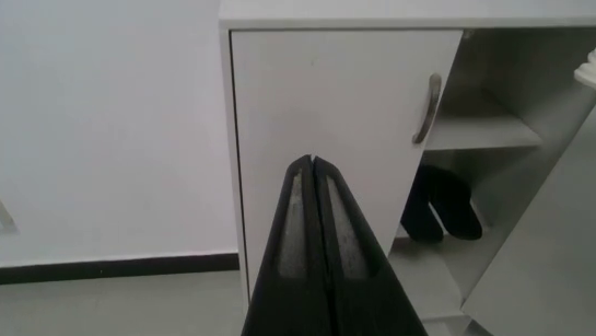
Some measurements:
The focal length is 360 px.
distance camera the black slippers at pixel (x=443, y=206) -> About 716mm.
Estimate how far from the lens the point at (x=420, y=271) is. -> About 844mm.
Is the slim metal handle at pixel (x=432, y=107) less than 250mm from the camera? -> No.
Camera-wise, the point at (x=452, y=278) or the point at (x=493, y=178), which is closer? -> The point at (x=493, y=178).
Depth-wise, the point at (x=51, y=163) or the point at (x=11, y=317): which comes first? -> The point at (x=51, y=163).
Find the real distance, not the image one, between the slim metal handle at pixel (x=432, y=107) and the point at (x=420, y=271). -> About 553mm.
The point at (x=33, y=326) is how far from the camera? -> About 816mm.
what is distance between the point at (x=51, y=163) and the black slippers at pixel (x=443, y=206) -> About 781mm.
